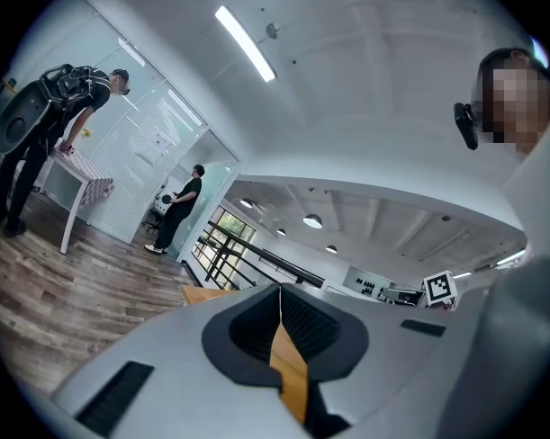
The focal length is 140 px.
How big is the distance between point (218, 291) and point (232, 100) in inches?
123.86

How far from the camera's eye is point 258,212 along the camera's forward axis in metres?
6.082

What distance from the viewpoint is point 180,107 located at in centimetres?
157.1

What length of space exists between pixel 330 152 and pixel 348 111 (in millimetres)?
1088

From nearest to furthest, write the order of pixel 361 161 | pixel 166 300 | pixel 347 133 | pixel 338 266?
pixel 166 300 → pixel 361 161 → pixel 347 133 → pixel 338 266

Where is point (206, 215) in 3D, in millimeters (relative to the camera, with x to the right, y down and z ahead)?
(-1312, -76, 2461)

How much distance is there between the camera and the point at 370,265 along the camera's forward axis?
4.904 m

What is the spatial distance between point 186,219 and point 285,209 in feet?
15.334

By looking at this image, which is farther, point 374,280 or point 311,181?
point 374,280

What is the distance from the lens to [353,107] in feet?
5.892

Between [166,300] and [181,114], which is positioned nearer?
[166,300]

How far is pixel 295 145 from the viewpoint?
2.384 m

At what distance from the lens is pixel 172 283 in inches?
58.84

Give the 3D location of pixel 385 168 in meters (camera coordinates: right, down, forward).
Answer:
(1.325, -0.612, 1.299)

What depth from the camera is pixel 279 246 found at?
6.942 meters

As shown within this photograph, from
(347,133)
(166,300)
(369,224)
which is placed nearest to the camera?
(166,300)

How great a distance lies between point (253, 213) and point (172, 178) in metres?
3.898

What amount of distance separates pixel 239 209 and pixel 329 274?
488.1cm

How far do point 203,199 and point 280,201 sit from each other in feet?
13.323

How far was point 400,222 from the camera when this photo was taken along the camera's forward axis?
3.493 meters

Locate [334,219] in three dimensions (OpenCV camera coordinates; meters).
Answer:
(2.510, -0.017, 5.458)

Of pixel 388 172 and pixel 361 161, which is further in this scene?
pixel 361 161

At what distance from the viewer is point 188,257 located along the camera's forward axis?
8.107 ft
